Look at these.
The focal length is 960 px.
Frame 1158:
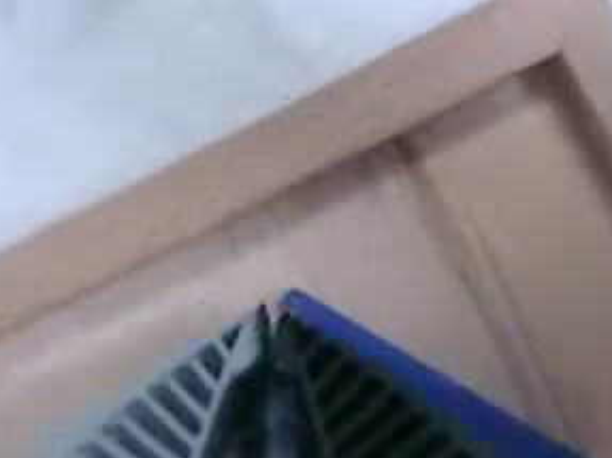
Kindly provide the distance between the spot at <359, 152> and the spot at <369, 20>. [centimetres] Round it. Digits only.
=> 2
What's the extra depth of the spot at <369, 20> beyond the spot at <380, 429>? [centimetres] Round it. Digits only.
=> 3
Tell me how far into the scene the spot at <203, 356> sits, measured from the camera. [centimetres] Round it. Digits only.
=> 12
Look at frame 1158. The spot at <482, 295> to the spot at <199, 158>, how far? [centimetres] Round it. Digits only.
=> 5
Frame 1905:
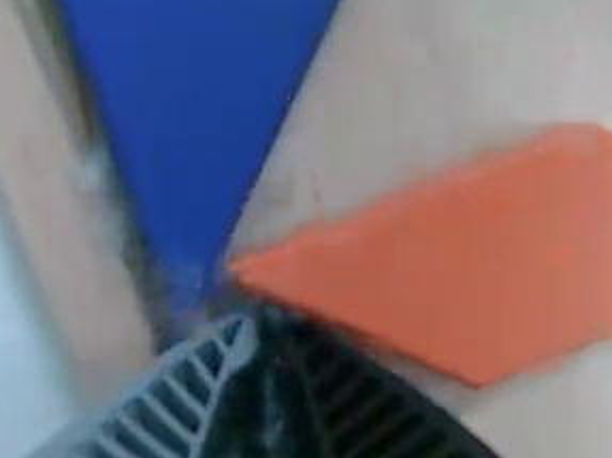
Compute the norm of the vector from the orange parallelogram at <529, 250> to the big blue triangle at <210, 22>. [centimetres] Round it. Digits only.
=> 5
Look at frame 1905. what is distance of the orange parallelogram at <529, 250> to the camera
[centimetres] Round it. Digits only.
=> 13
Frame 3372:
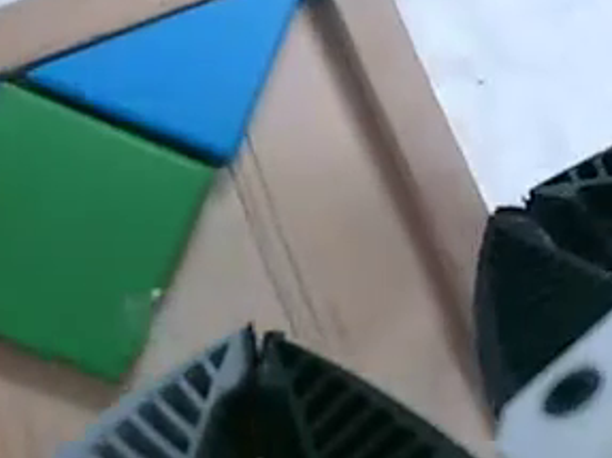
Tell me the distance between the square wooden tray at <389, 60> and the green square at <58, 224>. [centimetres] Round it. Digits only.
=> 6
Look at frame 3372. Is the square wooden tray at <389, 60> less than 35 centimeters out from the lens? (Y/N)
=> Y
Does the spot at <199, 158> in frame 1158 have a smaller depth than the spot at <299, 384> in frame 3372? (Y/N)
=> N
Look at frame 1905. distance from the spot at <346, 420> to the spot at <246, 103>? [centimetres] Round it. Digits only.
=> 4
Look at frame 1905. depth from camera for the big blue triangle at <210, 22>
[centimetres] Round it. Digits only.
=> 13
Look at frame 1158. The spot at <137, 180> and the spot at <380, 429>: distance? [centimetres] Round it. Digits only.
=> 5
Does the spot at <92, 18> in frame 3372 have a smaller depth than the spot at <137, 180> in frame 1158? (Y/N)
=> N
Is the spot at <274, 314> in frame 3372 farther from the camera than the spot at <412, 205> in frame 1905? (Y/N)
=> Y
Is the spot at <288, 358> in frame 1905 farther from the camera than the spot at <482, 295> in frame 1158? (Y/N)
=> N
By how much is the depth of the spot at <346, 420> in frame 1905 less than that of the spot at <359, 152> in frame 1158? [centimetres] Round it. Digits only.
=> 3
